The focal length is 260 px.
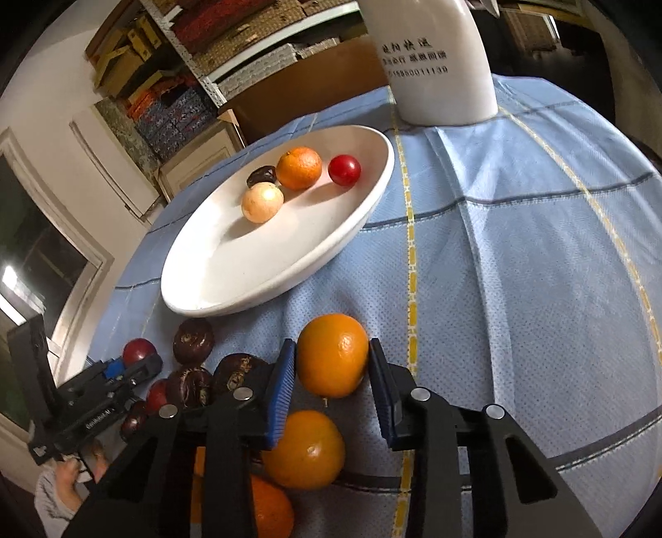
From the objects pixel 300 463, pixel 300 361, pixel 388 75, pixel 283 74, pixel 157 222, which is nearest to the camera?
pixel 300 463

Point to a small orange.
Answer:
[332, 355]

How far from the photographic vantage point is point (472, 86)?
18.6 cm

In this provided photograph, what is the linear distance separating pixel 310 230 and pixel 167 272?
160 mm

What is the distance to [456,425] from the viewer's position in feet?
0.213

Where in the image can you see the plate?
(265,282)

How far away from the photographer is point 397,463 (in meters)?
0.090

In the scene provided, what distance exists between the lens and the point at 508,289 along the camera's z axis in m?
0.114

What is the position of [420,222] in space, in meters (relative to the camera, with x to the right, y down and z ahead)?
(0.061, -0.042, 0.169)

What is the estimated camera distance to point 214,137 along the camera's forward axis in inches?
38.75

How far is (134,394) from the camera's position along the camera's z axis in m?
0.195

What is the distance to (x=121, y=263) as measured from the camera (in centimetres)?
101.5

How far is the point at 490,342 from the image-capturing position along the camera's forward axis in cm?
10.3

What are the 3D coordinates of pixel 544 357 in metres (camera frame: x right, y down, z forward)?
(0.100, 0.036, 0.085)

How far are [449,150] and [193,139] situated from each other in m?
1.353

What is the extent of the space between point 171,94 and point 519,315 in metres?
1.733

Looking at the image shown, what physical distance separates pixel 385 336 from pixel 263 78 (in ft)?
3.975

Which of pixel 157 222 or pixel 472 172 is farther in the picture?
pixel 157 222

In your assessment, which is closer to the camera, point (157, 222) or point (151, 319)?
point (151, 319)
